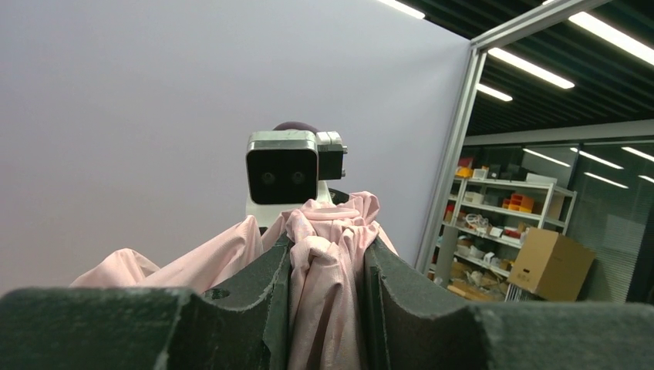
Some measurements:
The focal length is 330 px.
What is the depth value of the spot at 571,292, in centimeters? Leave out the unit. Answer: 330.7
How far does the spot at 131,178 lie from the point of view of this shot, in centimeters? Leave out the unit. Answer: 58.9
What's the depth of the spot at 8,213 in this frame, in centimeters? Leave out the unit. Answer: 54.9
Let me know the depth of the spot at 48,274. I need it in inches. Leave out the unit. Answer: 22.4
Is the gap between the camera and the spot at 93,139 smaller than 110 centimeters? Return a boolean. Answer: true
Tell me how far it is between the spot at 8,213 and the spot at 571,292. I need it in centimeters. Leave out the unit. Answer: 414.9
